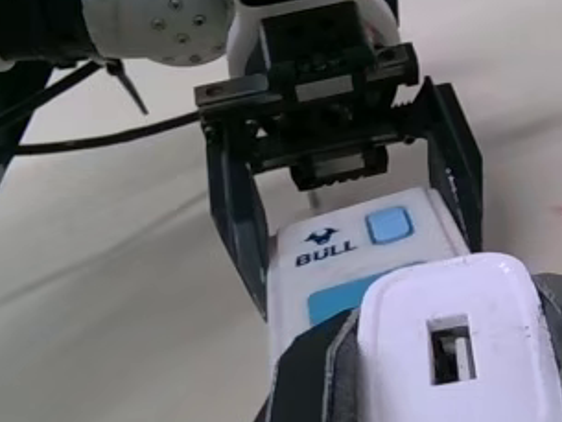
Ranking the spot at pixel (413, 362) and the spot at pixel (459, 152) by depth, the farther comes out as the spot at pixel (459, 152).
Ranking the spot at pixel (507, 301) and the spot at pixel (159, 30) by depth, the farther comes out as the spot at pixel (159, 30).
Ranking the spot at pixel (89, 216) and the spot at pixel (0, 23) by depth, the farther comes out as the spot at pixel (89, 216).
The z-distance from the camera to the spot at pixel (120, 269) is 33.5 cm.
